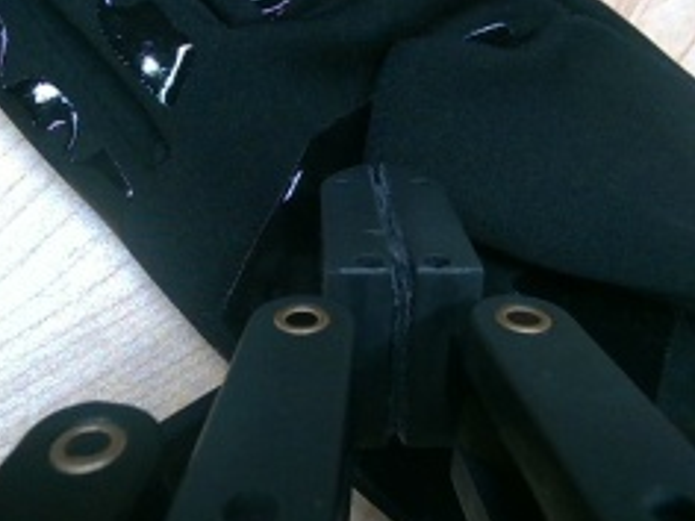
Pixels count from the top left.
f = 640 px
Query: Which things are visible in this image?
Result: A dark gripper with brass-coloured rings, a black fabric item with glossy patches, and a pale wood-grained surface are visible.
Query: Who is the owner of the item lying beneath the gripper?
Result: The photograph does not show who owns it, so this cannot be determined.
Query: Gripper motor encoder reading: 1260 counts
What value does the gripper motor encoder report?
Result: 1260 counts
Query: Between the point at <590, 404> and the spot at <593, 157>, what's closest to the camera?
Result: The point at <590, 404>.
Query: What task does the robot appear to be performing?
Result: Handling a black fabric item
